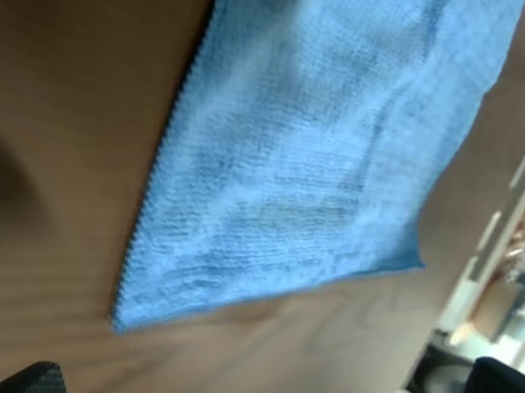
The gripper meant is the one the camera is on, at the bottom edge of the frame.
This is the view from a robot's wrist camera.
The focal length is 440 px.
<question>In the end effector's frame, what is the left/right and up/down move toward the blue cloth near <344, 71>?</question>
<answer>The gripper should go 0.039 metres to the right and 0.049 metres up.</answer>
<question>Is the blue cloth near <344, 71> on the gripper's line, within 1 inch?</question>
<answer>Nope</answer>
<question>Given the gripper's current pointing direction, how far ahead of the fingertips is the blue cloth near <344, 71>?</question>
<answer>Still 0.135 metres.</answer>
